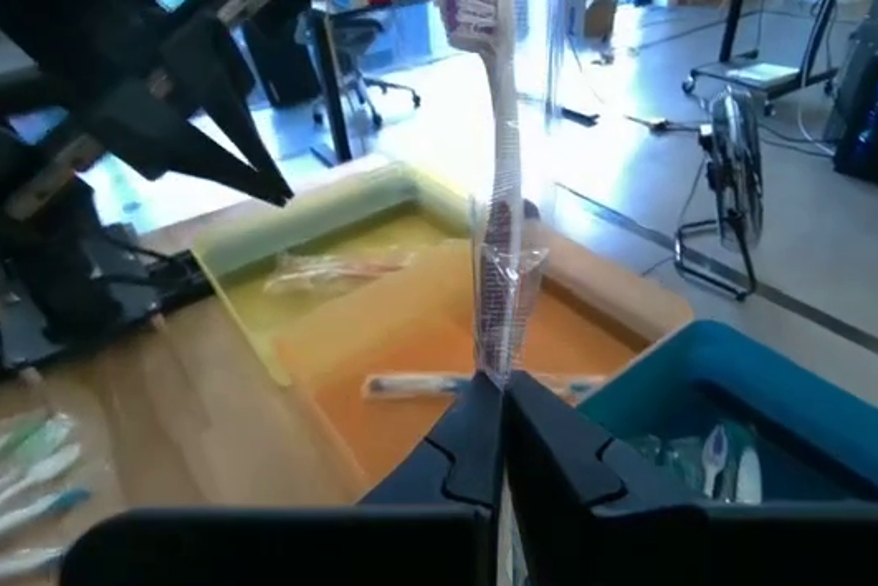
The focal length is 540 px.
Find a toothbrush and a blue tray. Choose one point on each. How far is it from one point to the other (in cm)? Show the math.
Toothbrush: pixel (55, 504), depth ≈ 35.3 cm
Blue tray: pixel (863, 449), depth ≈ 31.7 cm
Difference in the image plane ≈ 51.4 cm
Depth difference = 35.3 - 31.7 = 3.6 cm
Total distance = √(difference in the image plane² + depth difference²) = √(51.4² + 3.6²) = 51.5 cm
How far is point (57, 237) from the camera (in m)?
0.42
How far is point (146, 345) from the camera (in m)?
0.48
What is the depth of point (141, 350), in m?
0.48
